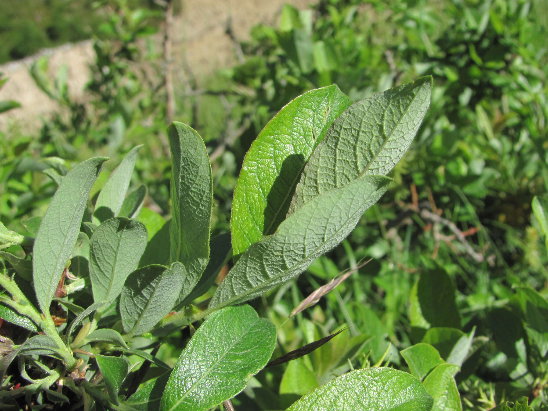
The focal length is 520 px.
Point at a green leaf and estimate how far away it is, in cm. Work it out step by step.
Pixel: (299, 240)
Edges: (209, 306), (387, 177)
Span in pixels = √((387 − 209)² + (306 − 177)²) = 220 px
True span ≈ 4.8 cm
Distance from the camera = focal length × true span / span in pixels = 520 × 4.8 / 220 = 11.3 cm
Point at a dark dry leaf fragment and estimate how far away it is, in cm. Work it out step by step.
Pixel: (303, 349)
Edges: (265, 367), (347, 329)
Span in pixels = √((347 − 265)² + (367 − 329)²) = 90 px
True span ≈ 2.2 cm
Distance from the camera = focal length × true span / span in pixels = 520 × 2.2 / 90 = 12.7 cm
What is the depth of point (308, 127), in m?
0.128
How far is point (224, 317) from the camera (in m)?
0.123
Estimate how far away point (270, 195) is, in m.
0.128
